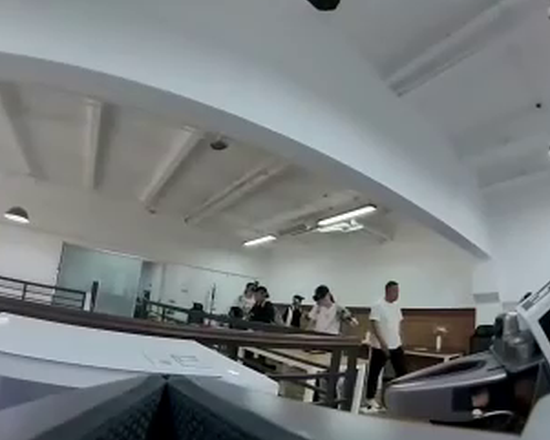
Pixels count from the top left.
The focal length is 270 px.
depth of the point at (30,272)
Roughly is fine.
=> 3.4 meters.
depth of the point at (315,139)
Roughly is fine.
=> 1.9 meters.
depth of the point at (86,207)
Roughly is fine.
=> 4.2 meters.
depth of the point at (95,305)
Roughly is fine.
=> 4.2 meters.
